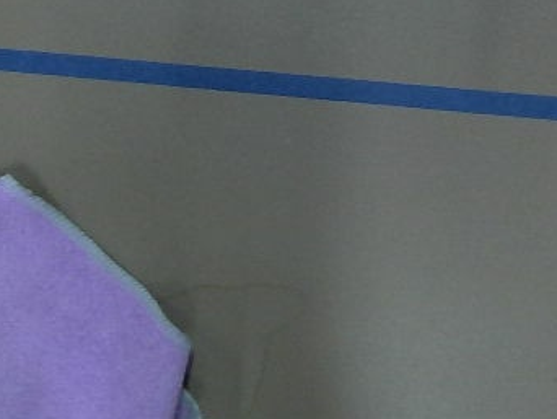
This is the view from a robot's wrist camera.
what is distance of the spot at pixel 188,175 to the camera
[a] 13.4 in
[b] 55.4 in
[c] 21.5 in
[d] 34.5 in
[a]
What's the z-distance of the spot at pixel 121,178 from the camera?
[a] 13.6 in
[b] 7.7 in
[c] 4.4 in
[a]
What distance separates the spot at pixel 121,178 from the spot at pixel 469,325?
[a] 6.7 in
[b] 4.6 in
[a]
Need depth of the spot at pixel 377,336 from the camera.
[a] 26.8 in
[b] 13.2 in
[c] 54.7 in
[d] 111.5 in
[b]
